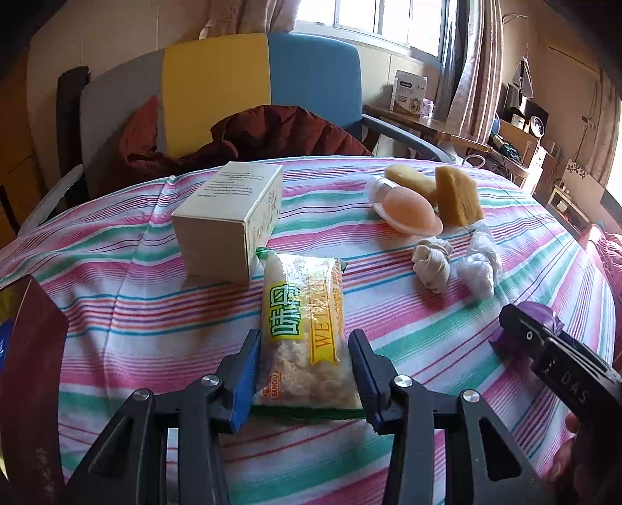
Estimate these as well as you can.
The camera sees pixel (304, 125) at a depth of 44.2 cm.
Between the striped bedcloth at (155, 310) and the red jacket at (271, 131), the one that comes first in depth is the striped bedcloth.
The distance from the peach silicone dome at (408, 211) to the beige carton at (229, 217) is 15.6 cm.
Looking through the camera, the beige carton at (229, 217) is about 12.4 cm away.
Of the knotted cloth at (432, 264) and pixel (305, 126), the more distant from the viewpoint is pixel (305, 126).
